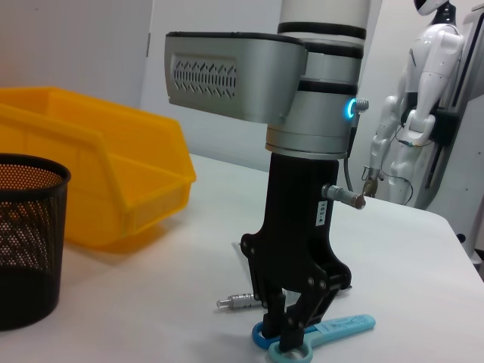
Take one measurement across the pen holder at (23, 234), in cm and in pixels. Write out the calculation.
True size: about 12.4 cm
Opposite edges: (35, 157), (35, 322)
Apparent size = 322 - 157 = 165 px
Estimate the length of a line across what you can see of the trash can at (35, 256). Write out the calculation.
True size: about 12.4 cm
Opposite edges: (35, 156), (35, 321)
Apparent size = 321 - 156 = 165 px
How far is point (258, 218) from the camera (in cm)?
61.8
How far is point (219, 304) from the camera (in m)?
0.391
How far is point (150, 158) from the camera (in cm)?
53.9
